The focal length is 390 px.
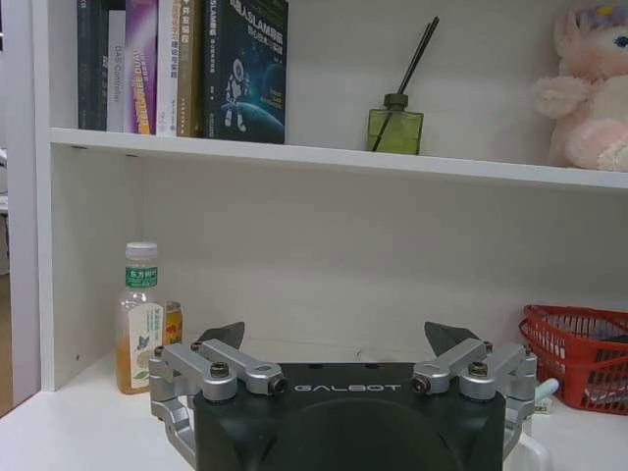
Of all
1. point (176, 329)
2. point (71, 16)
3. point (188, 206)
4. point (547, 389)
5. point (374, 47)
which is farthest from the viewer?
point (188, 206)

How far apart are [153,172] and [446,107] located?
21.14 inches

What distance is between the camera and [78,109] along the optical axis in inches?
20.03

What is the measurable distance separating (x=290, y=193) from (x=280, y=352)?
28.6cm

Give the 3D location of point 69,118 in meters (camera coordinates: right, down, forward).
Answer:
(-0.318, -0.160, 0.494)

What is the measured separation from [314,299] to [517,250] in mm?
383

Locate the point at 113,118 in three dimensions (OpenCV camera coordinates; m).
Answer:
(-0.282, -0.173, 0.534)

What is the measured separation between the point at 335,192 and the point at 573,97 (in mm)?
388

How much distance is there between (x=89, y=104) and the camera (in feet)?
1.690

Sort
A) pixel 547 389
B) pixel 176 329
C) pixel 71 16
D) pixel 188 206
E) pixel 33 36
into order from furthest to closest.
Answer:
pixel 188 206
pixel 176 329
pixel 71 16
pixel 33 36
pixel 547 389

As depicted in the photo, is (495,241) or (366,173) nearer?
(366,173)

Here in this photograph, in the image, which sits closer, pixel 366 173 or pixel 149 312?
pixel 149 312

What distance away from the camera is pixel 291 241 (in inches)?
28.00

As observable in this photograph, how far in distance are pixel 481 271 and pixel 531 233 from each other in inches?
4.40

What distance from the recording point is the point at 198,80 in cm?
49.8

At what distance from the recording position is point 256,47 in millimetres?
576

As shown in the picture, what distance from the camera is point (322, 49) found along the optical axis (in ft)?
2.166

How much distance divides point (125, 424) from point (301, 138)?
50.2cm

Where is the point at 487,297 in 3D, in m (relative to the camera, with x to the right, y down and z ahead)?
(0.319, 0.103, 0.715)

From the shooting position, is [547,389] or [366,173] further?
[366,173]

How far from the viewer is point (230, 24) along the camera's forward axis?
0.509 meters

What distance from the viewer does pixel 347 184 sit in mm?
692

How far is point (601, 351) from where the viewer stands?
54.2 cm
